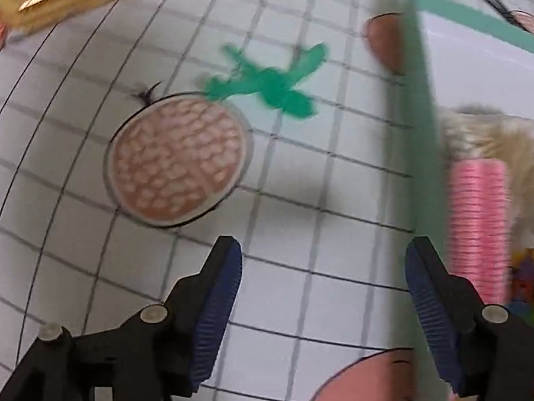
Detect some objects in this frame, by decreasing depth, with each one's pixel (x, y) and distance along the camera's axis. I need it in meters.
1. green plastic toy: [274, 86]; 0.180 m
2. pink hair roller: [479, 250]; 0.128 m

